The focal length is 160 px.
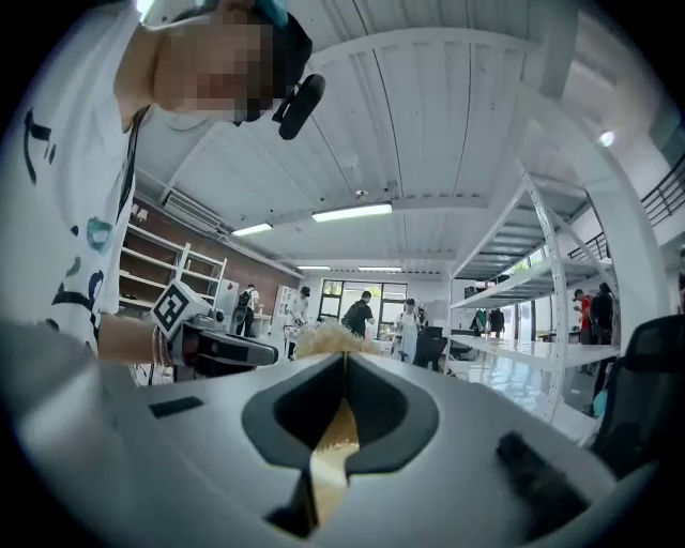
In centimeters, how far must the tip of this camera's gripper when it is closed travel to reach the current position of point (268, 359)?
13.4

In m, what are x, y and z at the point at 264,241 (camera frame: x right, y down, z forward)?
(-2.420, -0.982, 4.547)

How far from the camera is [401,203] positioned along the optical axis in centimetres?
227.6

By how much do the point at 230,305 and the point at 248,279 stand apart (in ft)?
4.09

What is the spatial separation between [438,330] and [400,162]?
2.34 metres

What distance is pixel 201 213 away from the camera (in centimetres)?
288.9

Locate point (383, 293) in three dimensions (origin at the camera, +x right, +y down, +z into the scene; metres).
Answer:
(1.237, 0.640, 5.056)

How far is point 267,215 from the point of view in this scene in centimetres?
323.6

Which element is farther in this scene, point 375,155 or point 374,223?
point 374,223

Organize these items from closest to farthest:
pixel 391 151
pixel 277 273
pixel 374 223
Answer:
pixel 391 151, pixel 374 223, pixel 277 273

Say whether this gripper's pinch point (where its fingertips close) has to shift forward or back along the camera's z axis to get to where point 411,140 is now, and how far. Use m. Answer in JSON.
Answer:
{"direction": "forward", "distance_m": 1.284}

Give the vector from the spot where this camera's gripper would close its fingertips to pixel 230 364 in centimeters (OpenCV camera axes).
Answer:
(-14.9, 7.1, 7.0)

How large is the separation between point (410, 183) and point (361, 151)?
81.8 centimetres

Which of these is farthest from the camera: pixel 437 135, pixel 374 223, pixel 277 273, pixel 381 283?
pixel 277 273

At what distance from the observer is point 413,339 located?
240.8cm

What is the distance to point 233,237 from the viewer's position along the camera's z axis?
4.18 m

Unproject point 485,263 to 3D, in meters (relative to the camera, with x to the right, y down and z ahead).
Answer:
(1.633, -0.116, 1.533)

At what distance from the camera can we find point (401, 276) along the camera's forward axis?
4.99m

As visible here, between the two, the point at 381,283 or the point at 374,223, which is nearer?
the point at 374,223

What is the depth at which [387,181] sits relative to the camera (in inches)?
80.05

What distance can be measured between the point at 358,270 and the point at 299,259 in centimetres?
192.3

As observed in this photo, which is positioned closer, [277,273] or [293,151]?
[293,151]

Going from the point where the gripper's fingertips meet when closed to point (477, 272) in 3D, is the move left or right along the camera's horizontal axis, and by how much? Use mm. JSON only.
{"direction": "right", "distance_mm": 1778}

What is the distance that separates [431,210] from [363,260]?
8.504ft

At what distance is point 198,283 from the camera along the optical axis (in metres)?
3.42

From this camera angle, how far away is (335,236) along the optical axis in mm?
3803

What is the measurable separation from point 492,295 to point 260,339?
18.334ft
